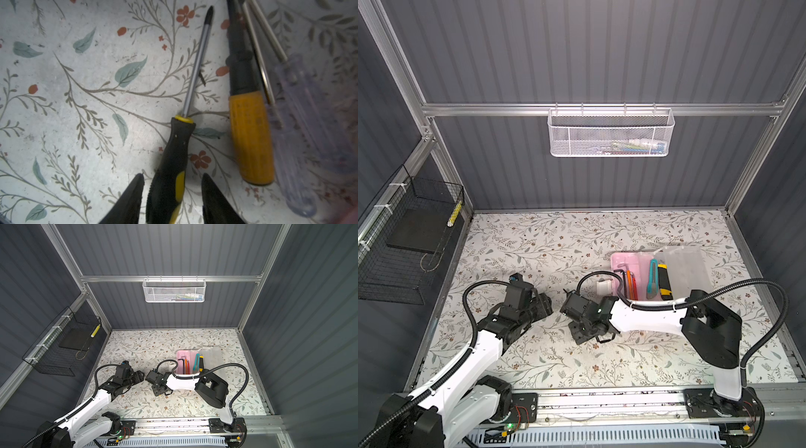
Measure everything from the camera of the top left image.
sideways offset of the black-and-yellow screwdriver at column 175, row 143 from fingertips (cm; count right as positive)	0.3
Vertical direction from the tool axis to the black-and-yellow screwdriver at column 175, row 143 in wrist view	up
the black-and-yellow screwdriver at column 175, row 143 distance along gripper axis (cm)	0.7
